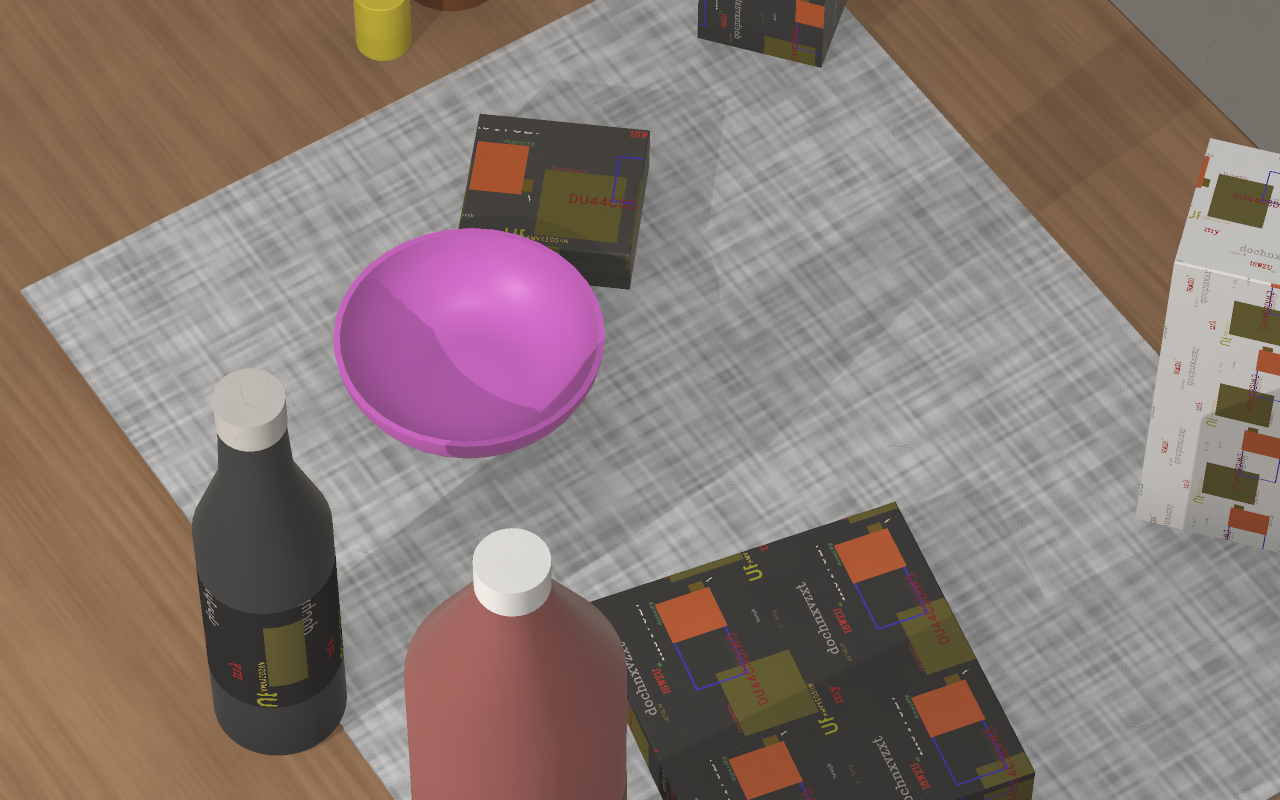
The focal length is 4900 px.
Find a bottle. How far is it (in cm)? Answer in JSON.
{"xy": [267, 579], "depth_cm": 206.6}
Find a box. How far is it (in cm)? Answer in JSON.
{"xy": [562, 190], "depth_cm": 233.1}
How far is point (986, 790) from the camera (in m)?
2.142
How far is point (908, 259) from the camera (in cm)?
234.2
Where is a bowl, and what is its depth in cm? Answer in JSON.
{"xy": [469, 342], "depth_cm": 230.8}
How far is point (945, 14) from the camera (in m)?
2.435
